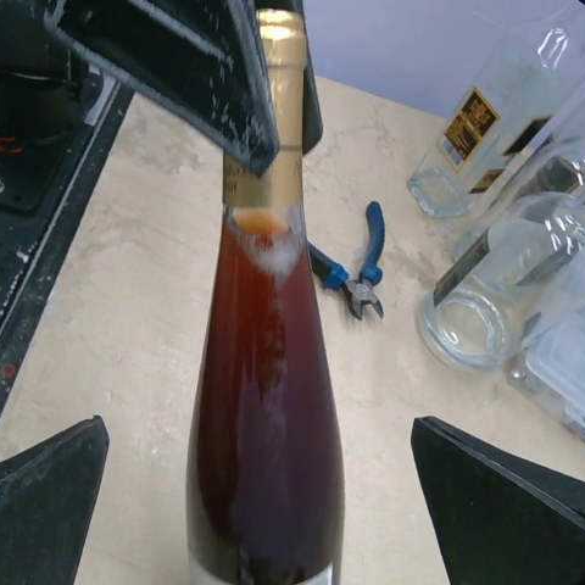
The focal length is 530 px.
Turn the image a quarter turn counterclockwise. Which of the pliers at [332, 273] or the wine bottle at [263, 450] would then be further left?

The pliers.

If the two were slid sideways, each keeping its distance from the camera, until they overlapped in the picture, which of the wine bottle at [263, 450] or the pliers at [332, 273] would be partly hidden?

The pliers.

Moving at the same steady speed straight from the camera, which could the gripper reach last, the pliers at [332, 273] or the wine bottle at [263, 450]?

The pliers.

